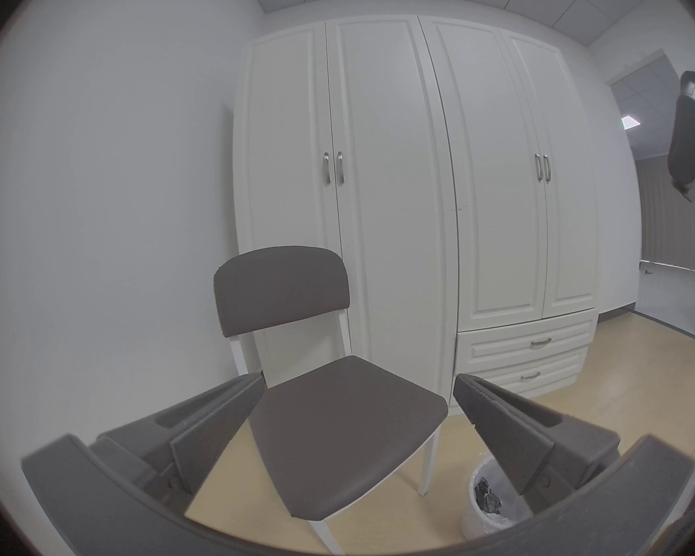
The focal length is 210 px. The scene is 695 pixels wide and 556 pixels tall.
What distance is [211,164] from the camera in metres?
0.817

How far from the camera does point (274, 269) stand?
539 millimetres

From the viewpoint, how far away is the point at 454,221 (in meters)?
0.647

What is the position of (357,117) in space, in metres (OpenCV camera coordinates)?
(0.029, -0.552, 0.613)

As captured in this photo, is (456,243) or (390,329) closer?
(456,243)

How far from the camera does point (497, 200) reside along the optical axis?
2.004 ft

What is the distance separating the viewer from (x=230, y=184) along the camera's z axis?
97.5cm

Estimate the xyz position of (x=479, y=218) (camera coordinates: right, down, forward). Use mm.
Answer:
(453, -204, 633)

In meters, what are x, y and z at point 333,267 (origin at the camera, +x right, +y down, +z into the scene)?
(-0.043, -0.032, 0.647)

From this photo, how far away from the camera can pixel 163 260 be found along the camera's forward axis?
60.2 centimetres

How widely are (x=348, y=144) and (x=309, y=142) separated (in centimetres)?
13.8

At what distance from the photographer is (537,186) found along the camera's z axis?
0.574 metres

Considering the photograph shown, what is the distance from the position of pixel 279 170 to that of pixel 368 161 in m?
0.311

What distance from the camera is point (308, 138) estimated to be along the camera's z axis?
2.115 feet

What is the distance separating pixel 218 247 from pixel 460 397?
1075 mm

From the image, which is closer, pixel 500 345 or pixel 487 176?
pixel 487 176

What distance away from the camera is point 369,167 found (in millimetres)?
645

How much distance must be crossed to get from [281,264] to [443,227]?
0.527m

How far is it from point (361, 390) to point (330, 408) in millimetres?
94

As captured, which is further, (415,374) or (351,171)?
(415,374)

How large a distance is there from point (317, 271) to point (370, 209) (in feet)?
0.887
